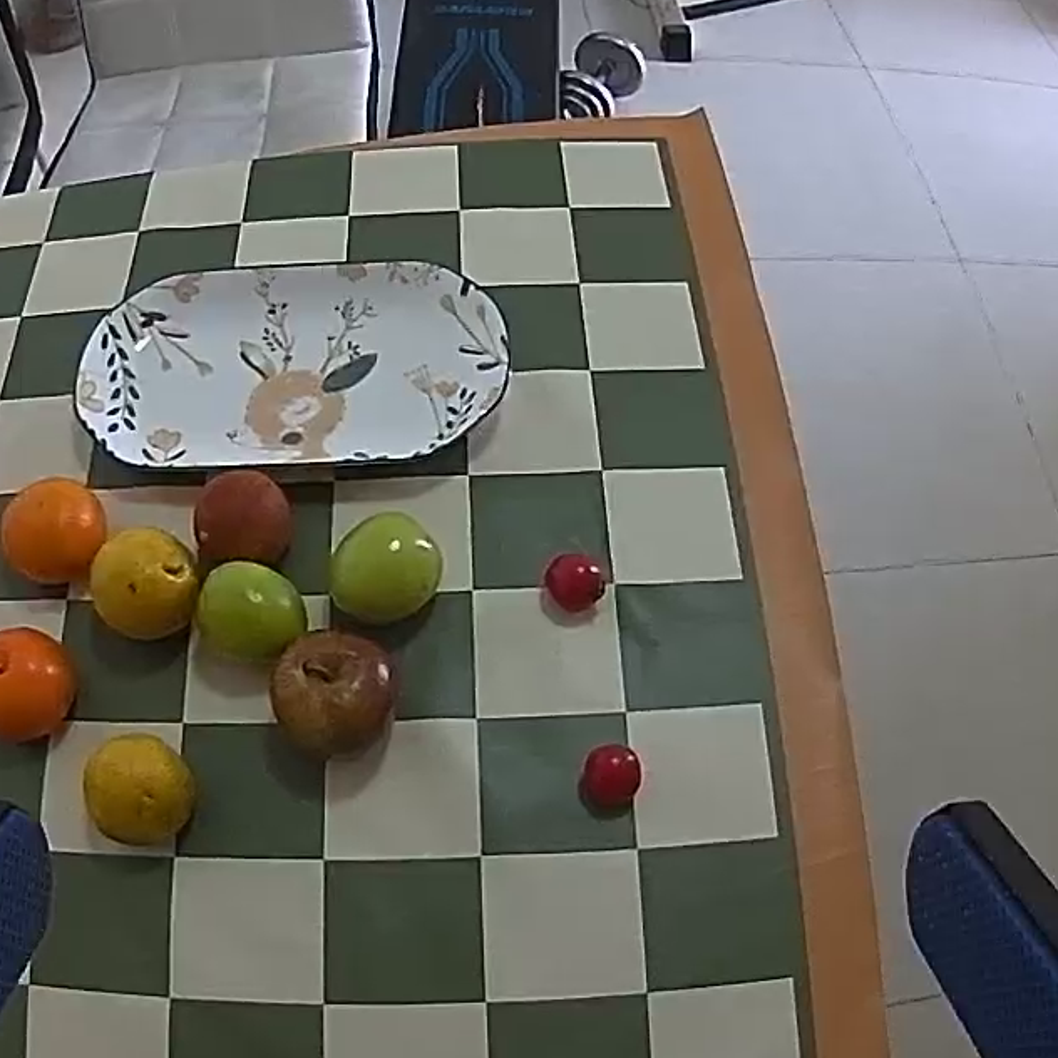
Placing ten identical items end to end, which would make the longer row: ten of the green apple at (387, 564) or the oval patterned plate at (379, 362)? the oval patterned plate
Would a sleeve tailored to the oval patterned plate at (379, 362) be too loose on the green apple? yes
